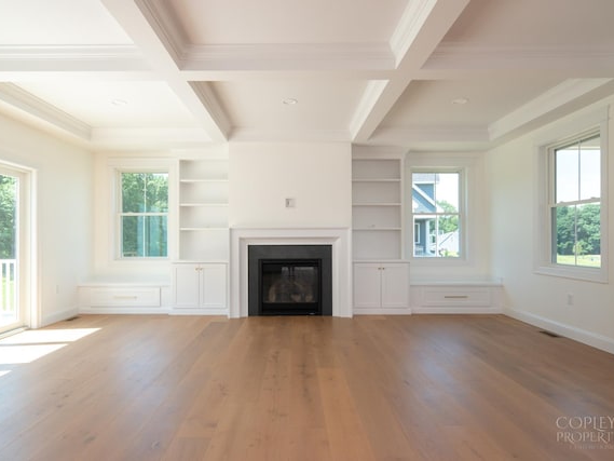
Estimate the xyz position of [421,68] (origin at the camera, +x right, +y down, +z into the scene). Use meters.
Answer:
(0.90, -1.27, 2.78)

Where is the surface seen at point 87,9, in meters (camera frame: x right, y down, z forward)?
(-1.40, -1.41, 2.19)

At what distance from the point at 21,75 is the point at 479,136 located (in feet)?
16.6

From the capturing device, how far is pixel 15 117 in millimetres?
3746

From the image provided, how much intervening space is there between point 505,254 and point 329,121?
3152 mm

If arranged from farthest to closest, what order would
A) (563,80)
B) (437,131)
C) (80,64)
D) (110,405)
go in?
1. (437,131)
2. (563,80)
3. (80,64)
4. (110,405)

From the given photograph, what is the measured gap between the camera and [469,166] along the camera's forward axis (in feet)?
18.3

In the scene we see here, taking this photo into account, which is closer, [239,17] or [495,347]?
[239,17]

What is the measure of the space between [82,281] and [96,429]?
3753mm

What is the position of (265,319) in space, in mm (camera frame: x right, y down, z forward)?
(-556, 1193, 4709)

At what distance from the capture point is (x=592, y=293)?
363 cm

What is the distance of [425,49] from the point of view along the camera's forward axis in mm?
2480

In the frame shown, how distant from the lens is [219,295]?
4952 millimetres

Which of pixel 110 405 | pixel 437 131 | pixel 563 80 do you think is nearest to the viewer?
pixel 110 405

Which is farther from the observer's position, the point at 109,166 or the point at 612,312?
the point at 109,166

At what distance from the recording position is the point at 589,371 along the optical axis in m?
2.90

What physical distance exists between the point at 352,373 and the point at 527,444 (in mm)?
1237

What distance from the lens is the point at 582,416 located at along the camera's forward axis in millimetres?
2179

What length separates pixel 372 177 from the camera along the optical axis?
18.0ft

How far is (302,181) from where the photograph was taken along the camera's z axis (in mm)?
4899

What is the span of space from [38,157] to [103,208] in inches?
50.9

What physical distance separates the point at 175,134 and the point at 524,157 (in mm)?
4647

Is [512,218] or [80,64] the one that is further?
[512,218]
